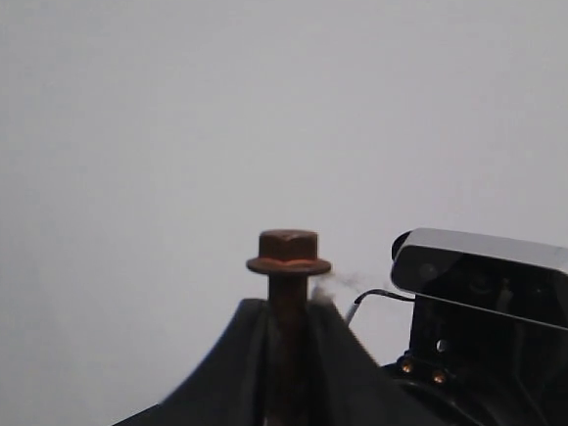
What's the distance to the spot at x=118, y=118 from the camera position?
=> 78.4 centimetres
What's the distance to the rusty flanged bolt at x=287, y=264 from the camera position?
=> 10.3 centimetres
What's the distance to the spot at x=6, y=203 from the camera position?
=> 87.0 centimetres
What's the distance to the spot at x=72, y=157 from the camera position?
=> 81.6 centimetres
